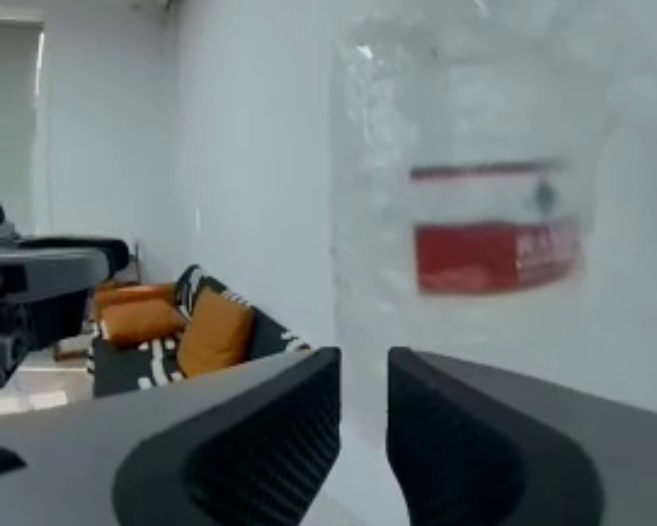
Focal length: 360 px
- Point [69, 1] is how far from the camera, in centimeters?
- 201.2 cm
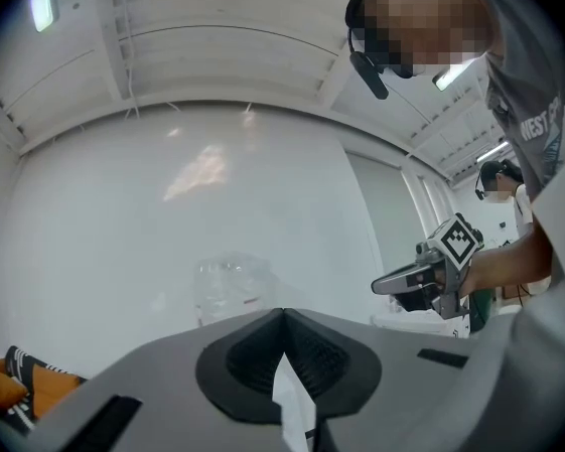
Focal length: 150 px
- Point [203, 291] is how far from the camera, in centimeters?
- 43.1 cm
